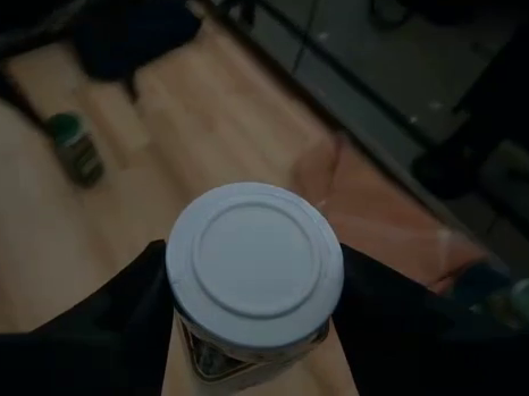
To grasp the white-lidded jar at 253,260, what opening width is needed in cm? 4.6 cm.
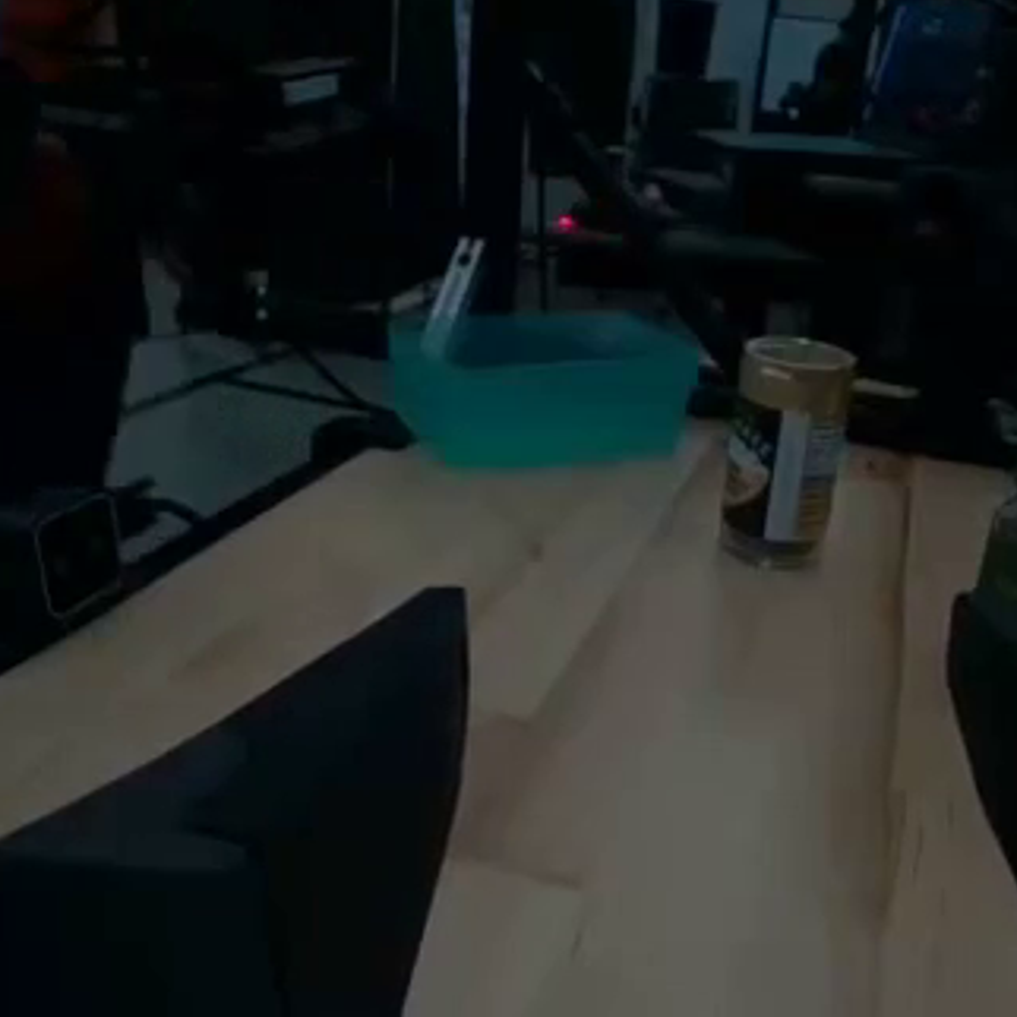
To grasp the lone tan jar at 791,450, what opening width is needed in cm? 5.8 cm.
